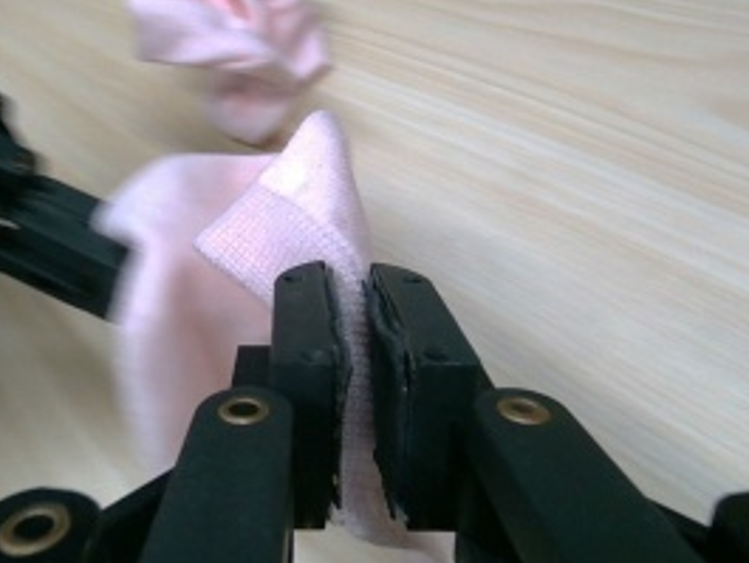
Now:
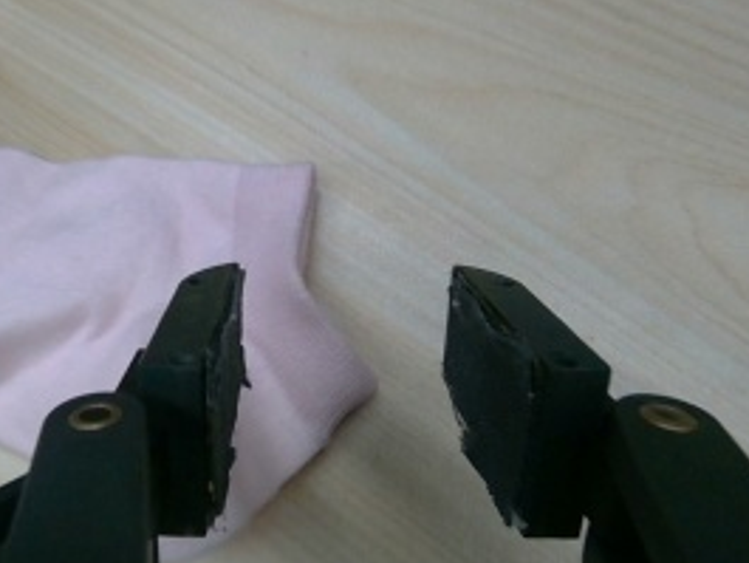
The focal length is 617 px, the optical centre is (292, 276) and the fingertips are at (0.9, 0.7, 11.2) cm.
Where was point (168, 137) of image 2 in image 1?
[544, 172]
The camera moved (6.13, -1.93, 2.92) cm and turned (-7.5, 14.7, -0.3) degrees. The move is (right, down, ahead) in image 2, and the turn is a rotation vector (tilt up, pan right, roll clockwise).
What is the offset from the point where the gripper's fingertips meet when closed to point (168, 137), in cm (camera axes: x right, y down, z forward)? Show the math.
In image 1: (544, 172)
Lens distortion: small
With the camera's turn undone = (544, 172) rotated by (7.5, -14.7, 0.3) degrees = (379, 97)
Disparity in x = 379 − 168 = 211 px
Pixels from centre = 379 − 292 = 87 px
Depth = (focal length × move right − pixels from centre × move ahead) / disparity = (617 × 6.13 − 87 × 2.92) / 211 = (3782.21 − 254.04) / 211 = 3528.17 / 211 = 16.7 cm
Right of the camera = (x − centre x) × depth / focal length = (168 − 292) × 16.7 / 617 = -3.4 cm
Down from the camera = (y − centre y) × depth / focal length = (137 − 276) × 16.7 / 617 = -3.8 cm
From the fingertips = (right, down, depth) − fingertips = (-3.4, -3.8, 16.7) − (0.9, 0.7, 11.2) = (-4.3, -4.5, 5.5) cm
Is that point where the fingertips would close? no
